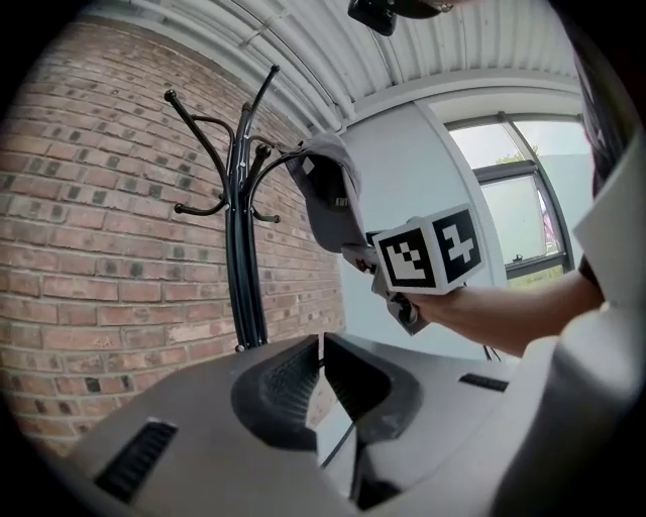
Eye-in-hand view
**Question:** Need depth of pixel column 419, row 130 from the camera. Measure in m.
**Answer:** 0.95 m

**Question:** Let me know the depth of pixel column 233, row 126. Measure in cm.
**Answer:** 55 cm

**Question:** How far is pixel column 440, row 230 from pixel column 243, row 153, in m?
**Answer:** 0.39 m

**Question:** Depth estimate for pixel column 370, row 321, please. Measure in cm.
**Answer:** 106 cm

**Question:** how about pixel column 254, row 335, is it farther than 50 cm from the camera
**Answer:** no

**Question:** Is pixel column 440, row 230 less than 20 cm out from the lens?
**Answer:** yes

